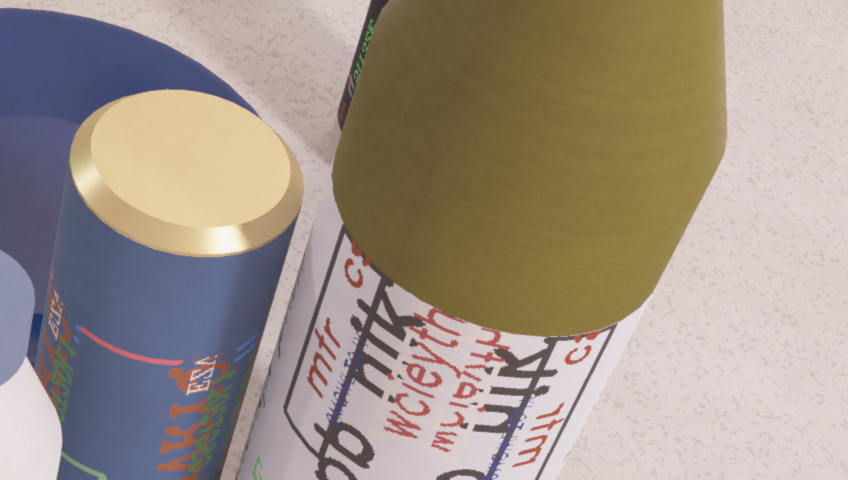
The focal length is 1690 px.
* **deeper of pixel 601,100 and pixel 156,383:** pixel 156,383
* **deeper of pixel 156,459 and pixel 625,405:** pixel 625,405
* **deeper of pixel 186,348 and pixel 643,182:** pixel 186,348
